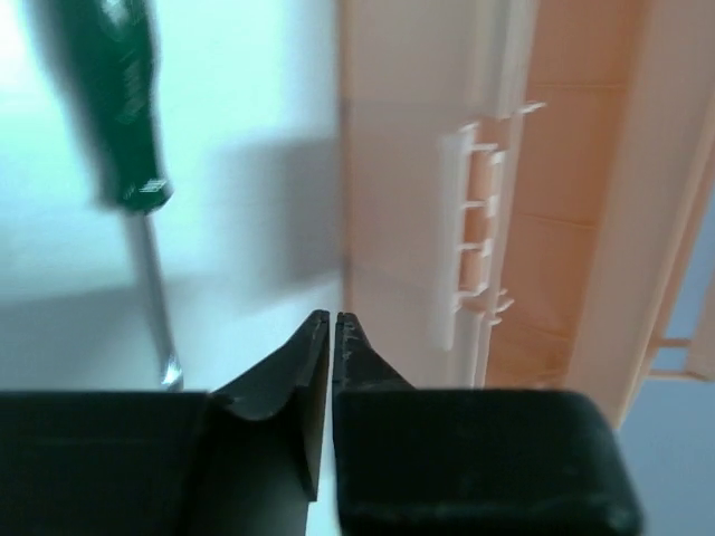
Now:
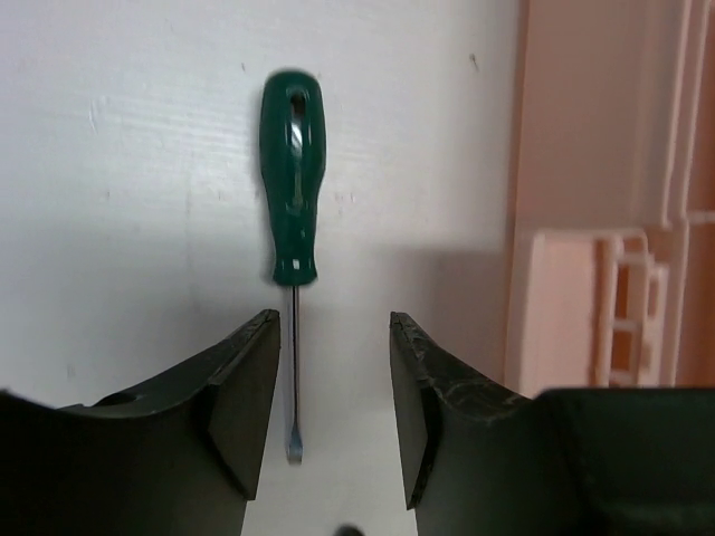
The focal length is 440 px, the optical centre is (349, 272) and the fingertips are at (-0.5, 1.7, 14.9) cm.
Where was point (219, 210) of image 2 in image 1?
[20, 119]
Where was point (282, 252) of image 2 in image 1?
[126, 174]
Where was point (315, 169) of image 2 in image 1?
[147, 61]
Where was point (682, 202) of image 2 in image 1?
[512, 97]
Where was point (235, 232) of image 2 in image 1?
[40, 149]
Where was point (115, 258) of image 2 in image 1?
out of view
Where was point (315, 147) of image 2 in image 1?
[142, 29]
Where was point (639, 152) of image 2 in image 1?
[479, 48]
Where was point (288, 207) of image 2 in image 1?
[120, 115]
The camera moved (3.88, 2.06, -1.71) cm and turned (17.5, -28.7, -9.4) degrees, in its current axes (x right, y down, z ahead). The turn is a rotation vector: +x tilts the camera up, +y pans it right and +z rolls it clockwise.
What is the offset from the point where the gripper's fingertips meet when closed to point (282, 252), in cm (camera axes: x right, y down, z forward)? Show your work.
Same point in image 1: (126, 174)
Lens distortion: small
Without the rotation = (126, 174) rotated by (-17.5, 28.7, 9.4) degrees = (372, 302)
Disparity in x = 372 − 282 = 90 px
Pixels from centre = 372 − 349 = 23 px
Depth = (focal length × move right − pixels from centre × move ahead) / disparity = (440 × 3.88 − 23 × (-1.71)) / 90 = (1707.2 − (-39.33)) / 90 = 1746.53 / 90 = 19.4 cm
Right of the camera = (x − centre x) × depth / focal length = (282 − 349) × 19.4 / 440 = -3.0 cm
Down from the camera = (y − centre y) × depth / focal length = (252 − 272) × 19.4 / 440 = -0.9 cm
Offset = (right, down, depth) − fingertips = (-3.0, -0.9, 19.4) − (-0.5, 1.7, 14.9) = (-2.5, -2.6, 4.5) cm
Between the fingers? no
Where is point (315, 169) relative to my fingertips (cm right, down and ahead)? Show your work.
Same point in image 1: (147, 61)
Lens distortion: small
Without the rotation = (147, 61) rotated by (-17.5, 28.7, 9.4) degrees = (408, 212)
Disparity in x = 408 − 315 = 93 px
Pixels from centre = 408 − 349 = 59 px
Depth = (focal length × move right − pixels from centre × move ahead) / disparity = (440 × 3.88 − 59 × (-1.71)) / 93 = (1707.2 − (-100.89)) / 93 = 1808.09 / 93 = 19.4 cm
Right of the camera = (x − centre x) × depth / focal length = (315 − 349) × 19.4 / 440 = -1.5 cm
Down from the camera = (y − centre y) × depth / focal length = (169 − 272) × 19.4 / 440 = -4.5 cm
Offset = (right, down, depth) − fingertips = (-1.5, -4.5, 19.4) − (-0.5, 1.7, 14.9) = (-1.0, -6.2, 4.5) cm
Between the fingers? no
